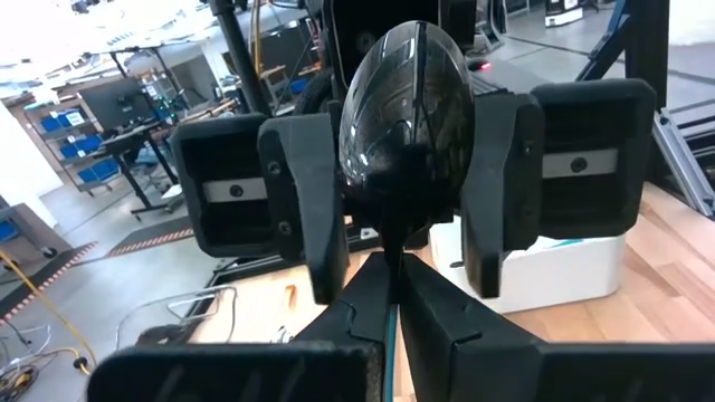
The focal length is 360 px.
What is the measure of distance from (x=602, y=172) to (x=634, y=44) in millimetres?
451

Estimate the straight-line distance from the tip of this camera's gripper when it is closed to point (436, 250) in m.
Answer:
0.343

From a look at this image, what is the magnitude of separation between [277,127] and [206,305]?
0.572 metres

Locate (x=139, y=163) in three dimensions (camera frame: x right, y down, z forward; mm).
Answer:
(-2635, -484, 4271)

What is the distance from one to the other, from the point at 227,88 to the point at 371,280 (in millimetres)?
5445

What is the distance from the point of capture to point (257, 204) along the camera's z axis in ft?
0.505

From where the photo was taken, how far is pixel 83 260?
370.9 centimetres

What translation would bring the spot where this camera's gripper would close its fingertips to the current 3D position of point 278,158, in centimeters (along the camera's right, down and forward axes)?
(-4.0, -3.6, 2.3)

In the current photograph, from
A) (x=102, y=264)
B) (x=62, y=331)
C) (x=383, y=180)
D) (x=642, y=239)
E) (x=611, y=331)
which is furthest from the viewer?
(x=102, y=264)

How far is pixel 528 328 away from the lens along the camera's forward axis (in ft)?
1.245

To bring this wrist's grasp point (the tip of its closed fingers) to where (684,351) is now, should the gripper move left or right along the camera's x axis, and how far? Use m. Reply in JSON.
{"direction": "right", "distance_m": 0.022}

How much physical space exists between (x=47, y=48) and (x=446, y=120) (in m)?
6.154

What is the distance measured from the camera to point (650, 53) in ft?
1.506

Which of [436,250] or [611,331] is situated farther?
[436,250]

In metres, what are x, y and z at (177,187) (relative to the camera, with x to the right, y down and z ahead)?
(-2.280, -0.214, 4.473)

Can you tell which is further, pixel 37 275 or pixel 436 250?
pixel 37 275

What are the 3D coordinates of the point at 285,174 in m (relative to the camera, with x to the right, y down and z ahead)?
(-0.028, -0.011, 0.134)

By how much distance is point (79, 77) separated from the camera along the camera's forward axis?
4629 mm

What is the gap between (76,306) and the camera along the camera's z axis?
2.854 m

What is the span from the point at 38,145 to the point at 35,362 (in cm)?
372.9

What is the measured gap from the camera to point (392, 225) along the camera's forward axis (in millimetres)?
98

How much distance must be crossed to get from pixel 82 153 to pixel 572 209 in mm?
6300

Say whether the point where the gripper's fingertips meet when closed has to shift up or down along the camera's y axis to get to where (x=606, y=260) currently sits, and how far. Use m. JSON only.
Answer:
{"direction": "down", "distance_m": 0.037}

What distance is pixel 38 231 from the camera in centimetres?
394.4

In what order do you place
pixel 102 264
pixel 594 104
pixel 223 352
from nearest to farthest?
1. pixel 223 352
2. pixel 594 104
3. pixel 102 264

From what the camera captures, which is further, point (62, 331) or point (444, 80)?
point (62, 331)

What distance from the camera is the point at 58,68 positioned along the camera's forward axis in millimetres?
4552
